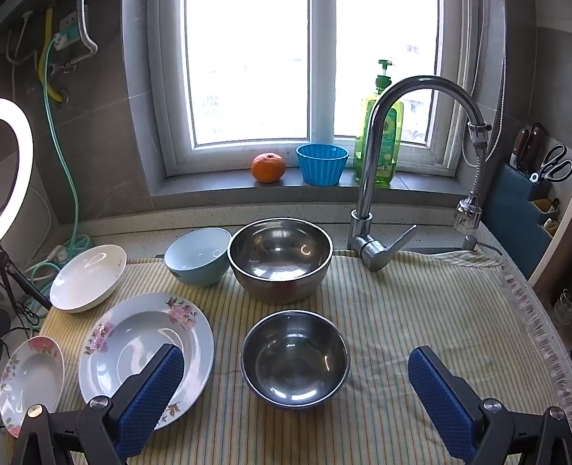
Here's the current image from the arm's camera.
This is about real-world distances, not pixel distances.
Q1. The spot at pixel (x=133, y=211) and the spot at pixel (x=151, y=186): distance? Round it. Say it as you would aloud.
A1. Eight centimetres.

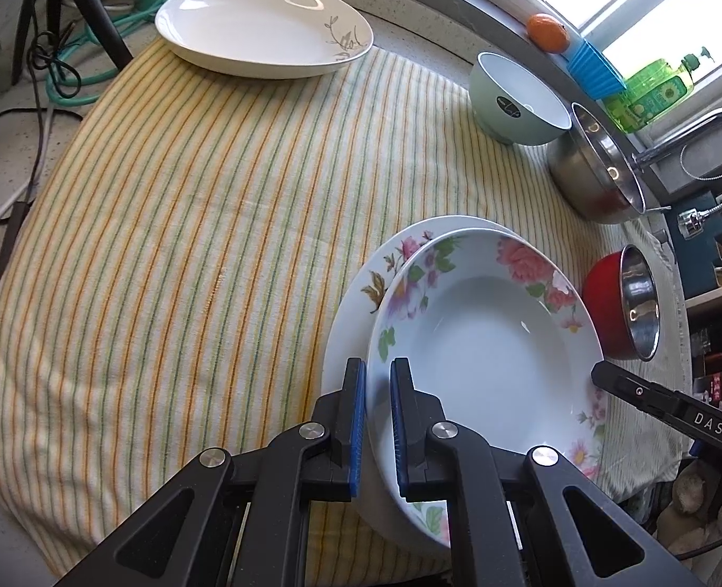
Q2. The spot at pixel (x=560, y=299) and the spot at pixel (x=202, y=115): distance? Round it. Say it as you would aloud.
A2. Twenty-six centimetres.

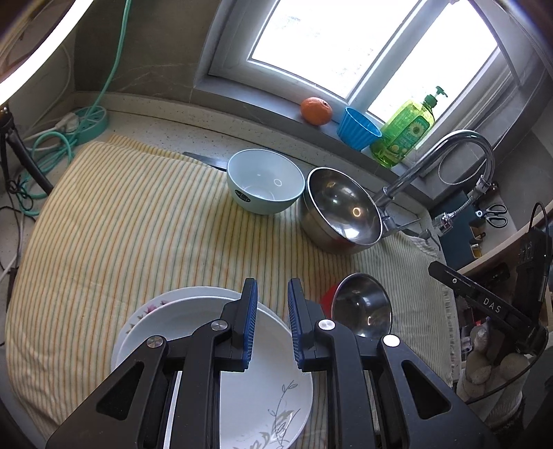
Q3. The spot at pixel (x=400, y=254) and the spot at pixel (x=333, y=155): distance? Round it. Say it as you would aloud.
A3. Twenty-eight centimetres.

